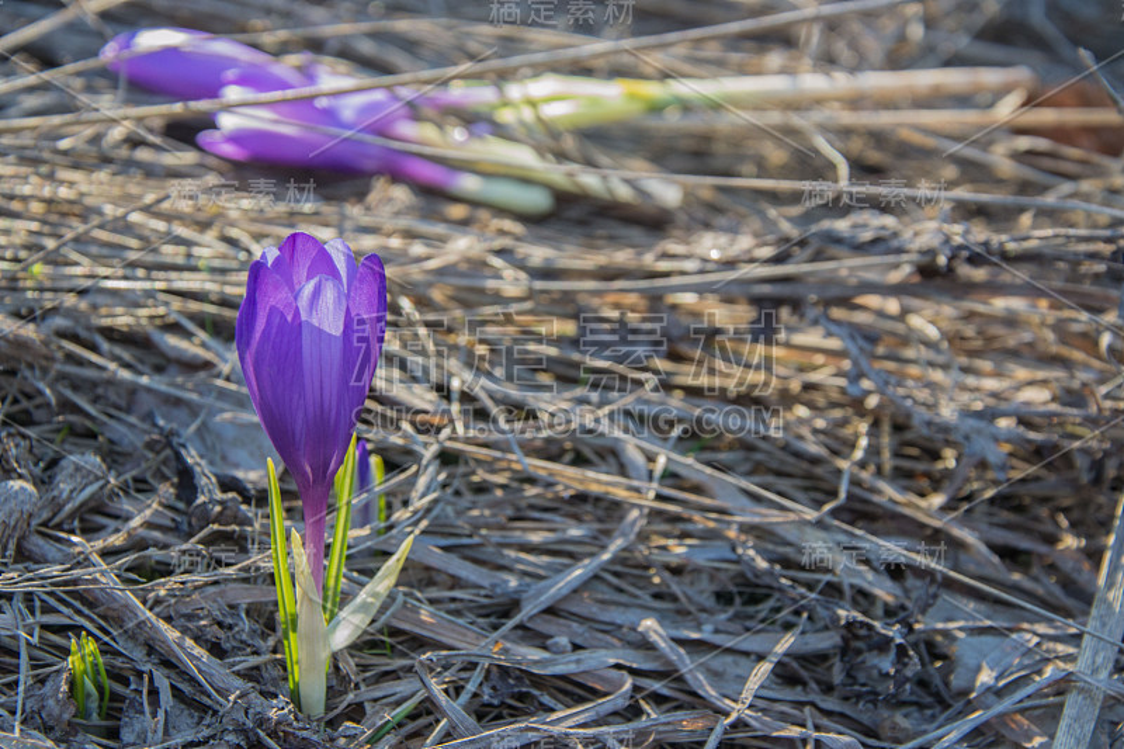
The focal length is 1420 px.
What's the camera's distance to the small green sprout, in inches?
~11.6 in.

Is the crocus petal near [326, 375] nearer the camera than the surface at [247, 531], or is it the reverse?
The crocus petal near [326, 375].

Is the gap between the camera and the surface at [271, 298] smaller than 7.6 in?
No.

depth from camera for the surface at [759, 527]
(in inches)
~14.9 in.

